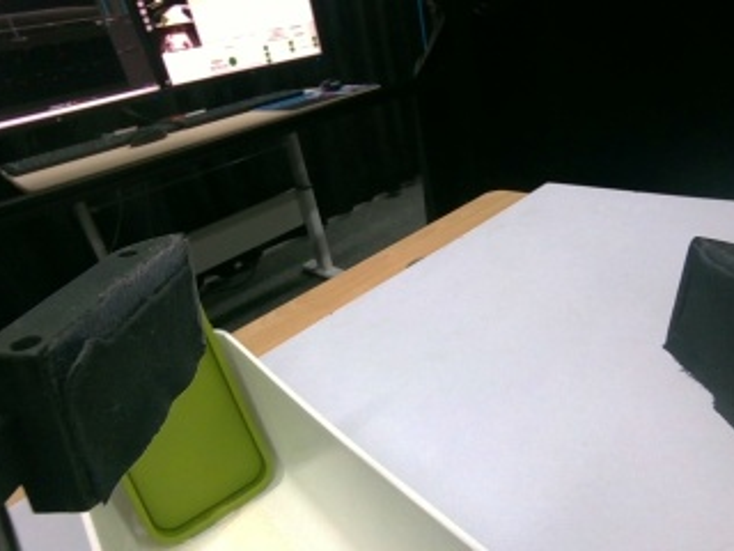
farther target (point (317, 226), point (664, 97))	Point (317, 226).
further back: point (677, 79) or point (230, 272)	Point (230, 272).
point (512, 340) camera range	40.0 cm.
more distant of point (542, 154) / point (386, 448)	Point (542, 154).
